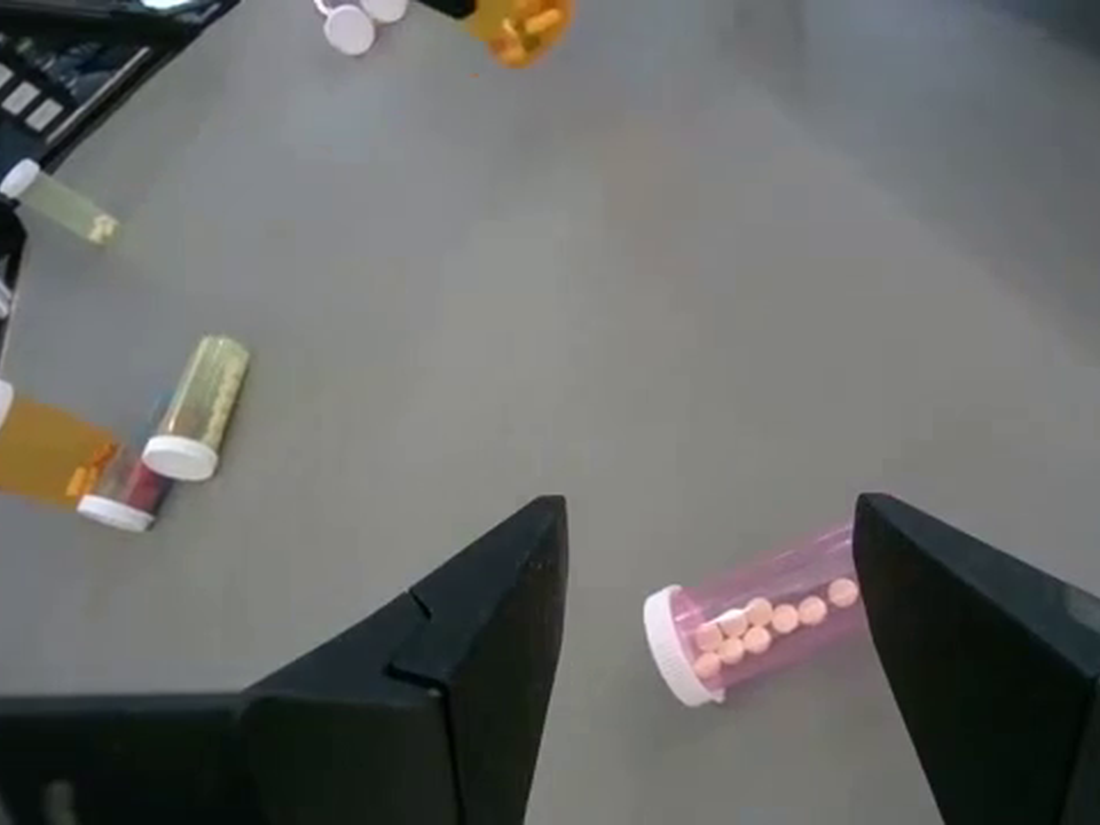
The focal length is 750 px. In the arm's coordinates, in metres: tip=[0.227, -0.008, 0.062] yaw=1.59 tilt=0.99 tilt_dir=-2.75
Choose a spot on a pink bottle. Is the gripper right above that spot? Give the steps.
Pink bottle: at (748, 619)
Going straight down, the gripper lands at: (878, 650)
Gap right in the image ~ -0.024 m
Gap up in the image ~ 0.005 m
Image right, in the arm's axes = (cos(yaw), sin(yaw)) = (cos(1.59), sin(1.59)) = (-0.019, 1.000)
Image up, in the arm's axes = (-sin(yaw), cos(yaw)) = (-1.000, -0.019)
Move = gap right * image right + gap up * image up = -0.024 * (-0.019, 1.000) + 0.005 * (-1.000, -0.019) = (-0.005, -0.024) m
Goal = tip + move = (0.227, -0.008) + (-0.005, -0.024) = (0.222, -0.032) m
Length of the move = sqrt((-0.005)**2 + (-0.024)**2) = 0.025 m
Lined up (within 0.02 m)? 0.025 >= 0.02, so no
